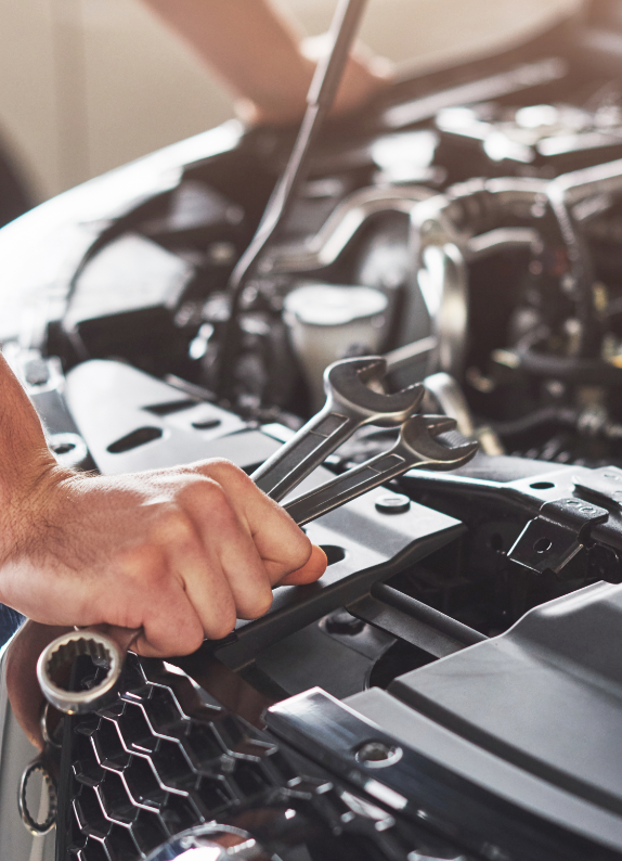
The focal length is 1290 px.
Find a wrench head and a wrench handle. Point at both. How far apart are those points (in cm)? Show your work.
Wrench head: pixel (365, 397), depth ≈ 70.0 cm
Wrench handle: pixel (348, 486), depth ≈ 65.3 cm
Difference across the image ≈ 4.8 cm
Depth difference = 70.0 - 65.3 = 4.7 cm
Total distance = √(difference across the image² + depth difference²) = √(4.8² + 4.7²) = 6.7 cm
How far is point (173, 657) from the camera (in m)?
0.573
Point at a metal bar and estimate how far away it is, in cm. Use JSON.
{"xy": [414, 621], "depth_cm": 60.5}
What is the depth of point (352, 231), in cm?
106.1
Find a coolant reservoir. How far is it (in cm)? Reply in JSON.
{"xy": [332, 326], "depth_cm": 93.3}
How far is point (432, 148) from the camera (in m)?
1.171
